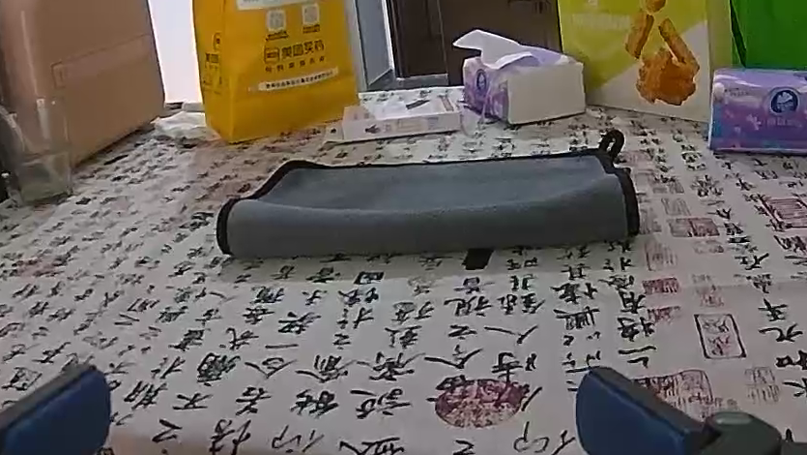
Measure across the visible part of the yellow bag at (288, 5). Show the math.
Actual size ≈ 19.1 cm
Endpoints: (194, 15), (342, 0)
Apparent size = sqrt((342 - 194)^2 + (15 - 0)^2) = 149 px
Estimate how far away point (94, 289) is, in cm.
50.6
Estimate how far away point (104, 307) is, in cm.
47.0
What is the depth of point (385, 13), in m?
5.179
